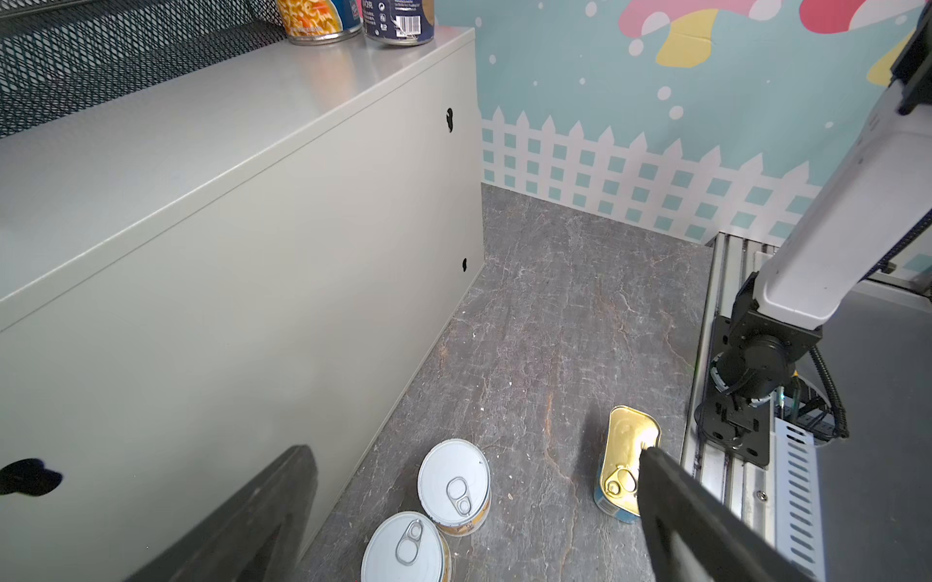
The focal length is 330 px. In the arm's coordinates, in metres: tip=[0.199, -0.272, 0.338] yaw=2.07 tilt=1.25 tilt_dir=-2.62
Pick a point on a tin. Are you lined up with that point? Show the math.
Tin: at (632, 427)
Spot straight below the gripper: (494, 579)
Error right in the image ≈ 0.165 m
Error up in the image ≈ 0.116 m
Image right, in the arm's axes = (cos(yaw), sin(yaw)) = (cos(2.07), sin(2.07)) = (-0.479, 0.878)
Image up, in the arm's axes = (-sin(yaw), cos(yaw)) = (-0.878, -0.479)
Move = error right · image right + error up · image up = 0.165 · (-0.479, 0.878) + 0.116 · (-0.878, -0.479) = (-0.181, 0.089) m
Target = tip + move = (0.199, -0.272) + (-0.181, 0.089) = (0.018, -0.183) m
Length of the move = √((-0.181)² + 0.089²) = 0.202 m
Lined up (within 0.02 m)? 0.202 ≥ 0.02, so no
